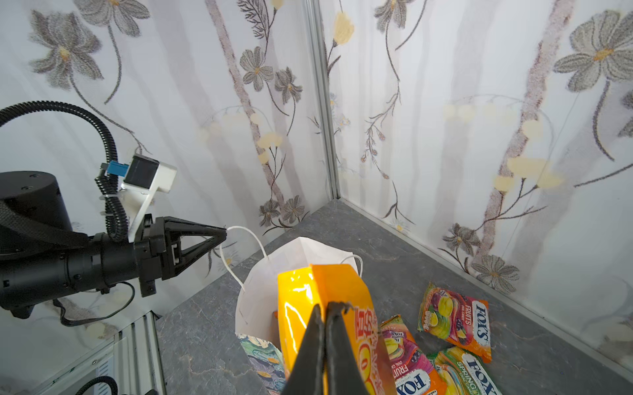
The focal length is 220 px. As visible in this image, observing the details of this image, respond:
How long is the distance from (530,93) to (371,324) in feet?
1.628

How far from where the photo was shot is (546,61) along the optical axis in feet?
1.188

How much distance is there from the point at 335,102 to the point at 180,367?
0.814 metres

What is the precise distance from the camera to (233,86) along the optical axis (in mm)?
597

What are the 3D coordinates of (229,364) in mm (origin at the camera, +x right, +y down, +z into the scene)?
(-220, 384, 530)

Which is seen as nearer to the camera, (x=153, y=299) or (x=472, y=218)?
(x=472, y=218)

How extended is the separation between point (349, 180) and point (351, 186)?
0.024 metres

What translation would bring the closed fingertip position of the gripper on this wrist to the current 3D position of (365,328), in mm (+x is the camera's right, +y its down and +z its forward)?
(21, 11, 13)

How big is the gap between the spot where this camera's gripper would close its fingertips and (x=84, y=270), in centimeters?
29.8

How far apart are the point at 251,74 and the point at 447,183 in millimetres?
593

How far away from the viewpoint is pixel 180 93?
530 mm

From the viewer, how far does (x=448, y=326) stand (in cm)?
49.4

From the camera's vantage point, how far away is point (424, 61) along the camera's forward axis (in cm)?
49.9

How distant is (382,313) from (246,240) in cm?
47.1

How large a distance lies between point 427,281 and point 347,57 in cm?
63.3

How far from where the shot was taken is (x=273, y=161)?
0.752 m

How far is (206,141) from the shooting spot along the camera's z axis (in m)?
0.600

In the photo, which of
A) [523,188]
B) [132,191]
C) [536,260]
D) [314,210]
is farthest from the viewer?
[314,210]

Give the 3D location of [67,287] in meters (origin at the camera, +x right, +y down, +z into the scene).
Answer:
(-0.270, 0.095, 0.237)

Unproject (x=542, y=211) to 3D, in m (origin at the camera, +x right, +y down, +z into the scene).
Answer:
(0.447, 0.038, 0.452)

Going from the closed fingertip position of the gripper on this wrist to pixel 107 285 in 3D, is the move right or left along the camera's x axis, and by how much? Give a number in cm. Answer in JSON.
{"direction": "left", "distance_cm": 24.9}

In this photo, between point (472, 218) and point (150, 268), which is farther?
point (472, 218)

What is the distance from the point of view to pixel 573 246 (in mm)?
437

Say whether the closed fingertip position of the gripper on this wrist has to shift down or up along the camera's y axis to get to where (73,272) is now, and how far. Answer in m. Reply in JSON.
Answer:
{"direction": "down", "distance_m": 0.030}

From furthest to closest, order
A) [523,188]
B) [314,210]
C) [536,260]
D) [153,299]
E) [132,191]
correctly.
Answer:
[314,210] > [153,299] > [536,260] > [523,188] > [132,191]

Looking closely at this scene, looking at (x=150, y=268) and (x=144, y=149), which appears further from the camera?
(x=144, y=149)

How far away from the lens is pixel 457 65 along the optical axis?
0.456 m
